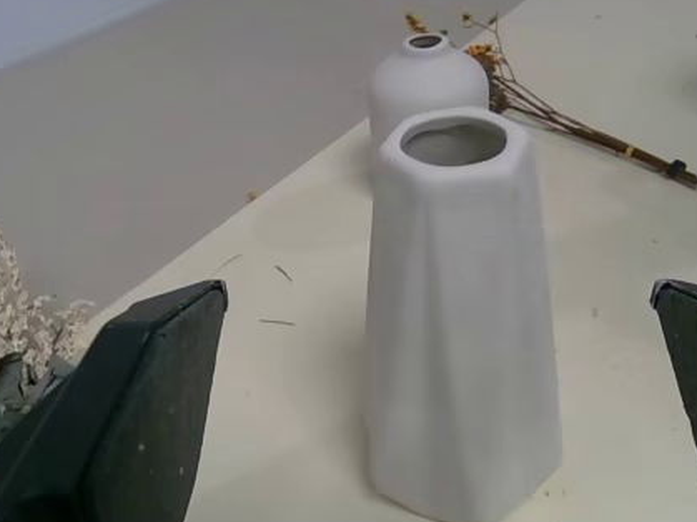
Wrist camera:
| depth to the spot at pixel (243, 240) | 15.6 in |
| the spot at pixel (301, 348) distance from lens | 12.6 in |
| the spot at pixel (418, 193) vs the spot at pixel (237, 275) nearer | The spot at pixel (418, 193) |
